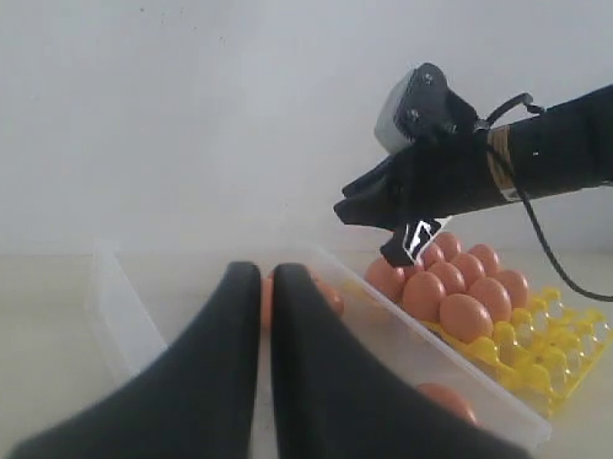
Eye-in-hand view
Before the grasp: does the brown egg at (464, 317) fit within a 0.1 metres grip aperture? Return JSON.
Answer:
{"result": true}
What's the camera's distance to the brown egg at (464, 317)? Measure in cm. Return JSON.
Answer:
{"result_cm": 59.4}
